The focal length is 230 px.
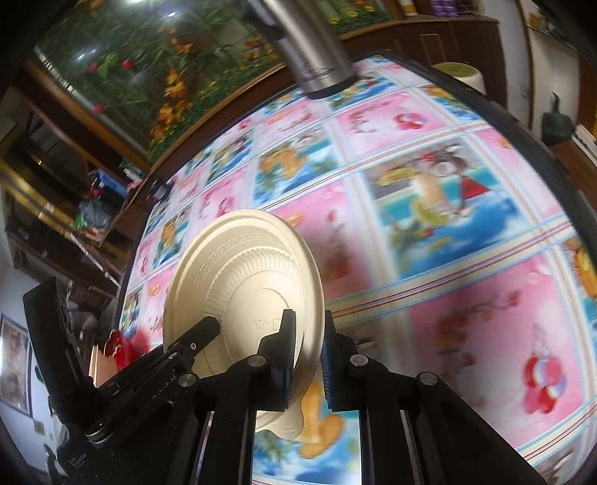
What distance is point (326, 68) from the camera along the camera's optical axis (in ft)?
1.029

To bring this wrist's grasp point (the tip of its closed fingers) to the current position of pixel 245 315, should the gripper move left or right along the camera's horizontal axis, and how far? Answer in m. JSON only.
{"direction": "left", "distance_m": 0.048}

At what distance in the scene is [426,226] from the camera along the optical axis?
0.168m

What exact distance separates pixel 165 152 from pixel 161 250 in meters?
1.163

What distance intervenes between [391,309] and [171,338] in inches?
6.60

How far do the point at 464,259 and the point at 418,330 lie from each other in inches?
2.50

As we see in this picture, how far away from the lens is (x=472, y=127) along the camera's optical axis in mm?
178

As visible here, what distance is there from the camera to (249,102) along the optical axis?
1.004m

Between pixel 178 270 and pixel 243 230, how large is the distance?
6.6cm

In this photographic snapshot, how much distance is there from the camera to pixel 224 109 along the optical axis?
1012 mm

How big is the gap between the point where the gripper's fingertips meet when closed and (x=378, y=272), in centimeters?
7.6

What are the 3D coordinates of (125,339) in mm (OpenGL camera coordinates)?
(-295, -136, -274)

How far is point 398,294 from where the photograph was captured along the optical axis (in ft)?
0.518

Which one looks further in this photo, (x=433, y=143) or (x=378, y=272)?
(x=433, y=143)

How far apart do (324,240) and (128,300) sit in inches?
19.94

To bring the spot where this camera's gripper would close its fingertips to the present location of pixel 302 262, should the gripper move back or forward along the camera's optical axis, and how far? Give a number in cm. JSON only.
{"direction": "back", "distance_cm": 2.1}

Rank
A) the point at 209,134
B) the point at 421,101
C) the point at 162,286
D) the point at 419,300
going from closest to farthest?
1. the point at 419,300
2. the point at 421,101
3. the point at 162,286
4. the point at 209,134

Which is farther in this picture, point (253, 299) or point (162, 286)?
point (162, 286)

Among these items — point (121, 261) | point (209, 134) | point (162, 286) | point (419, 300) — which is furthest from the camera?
point (121, 261)

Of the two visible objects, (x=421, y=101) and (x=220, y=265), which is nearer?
(x=220, y=265)

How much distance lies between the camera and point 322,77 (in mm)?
328

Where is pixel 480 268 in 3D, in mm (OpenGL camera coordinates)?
(127, -8, -131)

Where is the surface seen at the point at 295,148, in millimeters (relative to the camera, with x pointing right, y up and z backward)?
(-14, 163, -318)

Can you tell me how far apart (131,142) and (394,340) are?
1749 millimetres

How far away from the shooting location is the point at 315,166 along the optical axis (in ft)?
0.893

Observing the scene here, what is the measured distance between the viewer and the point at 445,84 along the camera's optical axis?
0.224 m

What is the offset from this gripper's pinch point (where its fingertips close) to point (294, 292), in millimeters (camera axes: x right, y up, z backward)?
(-9, 12, -31)
